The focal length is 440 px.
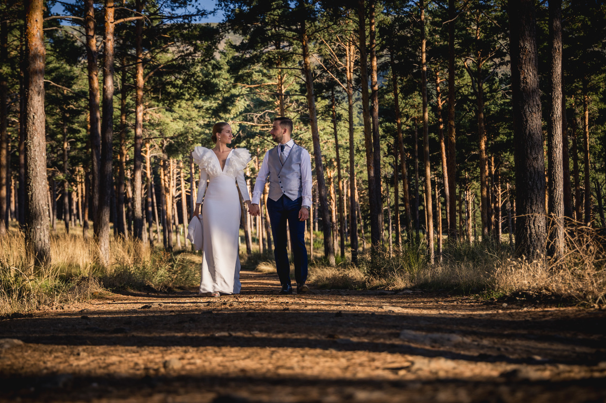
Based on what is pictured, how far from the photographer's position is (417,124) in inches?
1338

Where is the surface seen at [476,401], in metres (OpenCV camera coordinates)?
(0.67, 0.77, 1.73)

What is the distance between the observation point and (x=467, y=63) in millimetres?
26988

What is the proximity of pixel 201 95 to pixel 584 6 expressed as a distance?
52.2 ft

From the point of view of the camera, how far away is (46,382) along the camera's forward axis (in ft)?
7.52

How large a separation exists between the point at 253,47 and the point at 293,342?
60.0 feet

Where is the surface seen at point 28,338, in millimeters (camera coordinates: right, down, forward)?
(-2259, 1130, 3525)

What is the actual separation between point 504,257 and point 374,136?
9294mm

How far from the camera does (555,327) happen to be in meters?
3.65

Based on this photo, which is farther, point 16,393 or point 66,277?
point 66,277

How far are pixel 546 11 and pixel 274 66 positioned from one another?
469 inches

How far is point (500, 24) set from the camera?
18.9 metres

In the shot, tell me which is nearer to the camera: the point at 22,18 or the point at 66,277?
the point at 66,277

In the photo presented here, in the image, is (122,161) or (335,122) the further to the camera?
(335,122)

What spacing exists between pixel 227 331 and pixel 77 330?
1447 mm

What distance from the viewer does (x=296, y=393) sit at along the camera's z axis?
1950 millimetres

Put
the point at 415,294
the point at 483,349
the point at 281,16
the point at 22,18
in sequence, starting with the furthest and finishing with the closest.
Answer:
the point at 281,16
the point at 22,18
the point at 415,294
the point at 483,349

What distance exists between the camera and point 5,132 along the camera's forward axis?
68.4ft

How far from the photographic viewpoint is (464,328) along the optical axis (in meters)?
3.73

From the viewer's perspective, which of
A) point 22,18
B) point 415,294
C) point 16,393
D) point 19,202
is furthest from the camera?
point 19,202

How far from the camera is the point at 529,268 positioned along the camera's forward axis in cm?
568

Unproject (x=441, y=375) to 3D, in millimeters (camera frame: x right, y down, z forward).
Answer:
(688, 872, 2220)

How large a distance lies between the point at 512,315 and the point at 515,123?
12.8 ft
